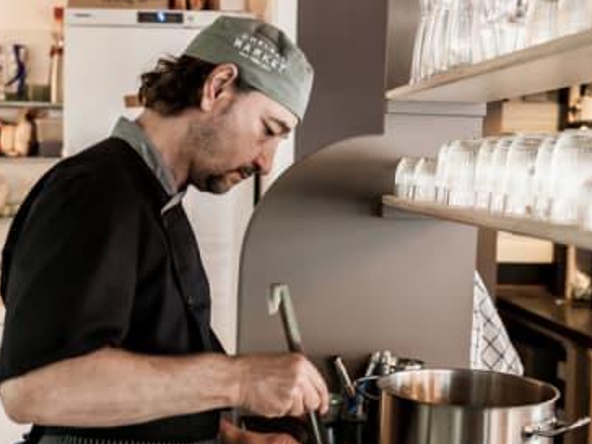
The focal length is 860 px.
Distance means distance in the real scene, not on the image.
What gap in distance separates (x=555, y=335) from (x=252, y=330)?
2.18 metres

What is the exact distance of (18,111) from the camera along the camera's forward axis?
14.0ft

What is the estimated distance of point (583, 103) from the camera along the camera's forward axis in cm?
451

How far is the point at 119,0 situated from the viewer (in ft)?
11.6

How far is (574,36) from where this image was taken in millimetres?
1101

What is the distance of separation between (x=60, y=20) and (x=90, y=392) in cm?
328

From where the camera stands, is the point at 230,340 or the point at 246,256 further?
the point at 230,340

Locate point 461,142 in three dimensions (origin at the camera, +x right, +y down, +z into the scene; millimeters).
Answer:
(294, -142, 1556)

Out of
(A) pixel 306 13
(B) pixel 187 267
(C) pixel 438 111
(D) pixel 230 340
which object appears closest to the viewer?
(B) pixel 187 267

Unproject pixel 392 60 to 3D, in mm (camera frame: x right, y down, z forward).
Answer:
(235, -393, 2118)

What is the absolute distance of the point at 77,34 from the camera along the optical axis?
11.3 feet

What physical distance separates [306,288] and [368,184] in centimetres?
31

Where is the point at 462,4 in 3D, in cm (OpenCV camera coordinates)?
(31, -40, 161)

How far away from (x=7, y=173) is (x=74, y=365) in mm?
3377

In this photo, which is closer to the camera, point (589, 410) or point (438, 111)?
point (438, 111)

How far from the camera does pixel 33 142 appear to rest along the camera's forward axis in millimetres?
4171

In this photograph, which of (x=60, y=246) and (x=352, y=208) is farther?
(x=352, y=208)

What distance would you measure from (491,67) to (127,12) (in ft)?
7.82

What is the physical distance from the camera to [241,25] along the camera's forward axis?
59.4 inches

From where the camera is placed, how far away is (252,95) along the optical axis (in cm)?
148

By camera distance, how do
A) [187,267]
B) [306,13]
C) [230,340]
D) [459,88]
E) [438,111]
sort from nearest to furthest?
[187,267]
[459,88]
[438,111]
[306,13]
[230,340]

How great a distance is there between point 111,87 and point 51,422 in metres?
2.49

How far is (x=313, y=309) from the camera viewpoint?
2215mm
